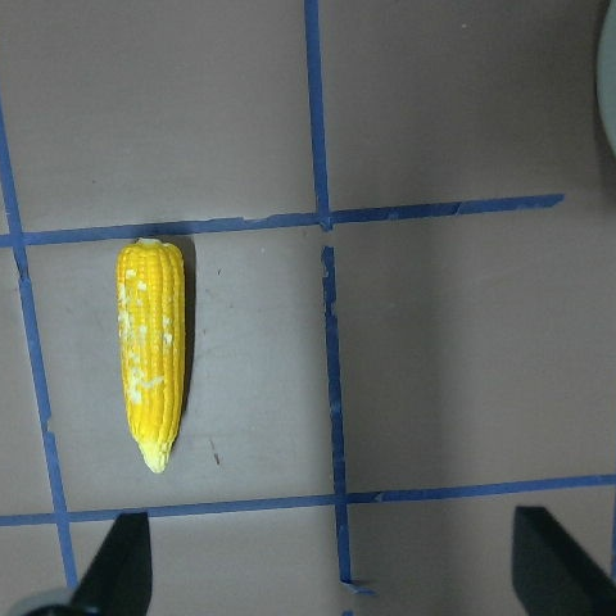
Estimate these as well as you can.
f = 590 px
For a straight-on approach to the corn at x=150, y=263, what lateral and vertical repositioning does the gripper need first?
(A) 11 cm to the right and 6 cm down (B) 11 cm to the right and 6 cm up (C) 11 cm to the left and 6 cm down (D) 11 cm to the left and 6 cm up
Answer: D
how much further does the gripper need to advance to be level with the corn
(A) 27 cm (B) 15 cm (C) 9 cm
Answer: A
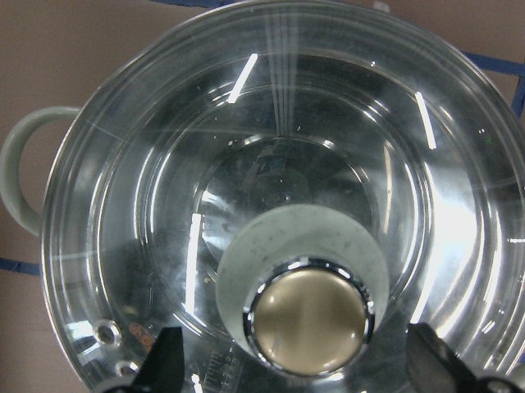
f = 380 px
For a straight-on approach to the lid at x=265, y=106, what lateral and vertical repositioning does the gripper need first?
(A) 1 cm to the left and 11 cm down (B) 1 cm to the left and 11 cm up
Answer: B
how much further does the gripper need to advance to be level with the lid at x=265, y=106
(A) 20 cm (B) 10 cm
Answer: B
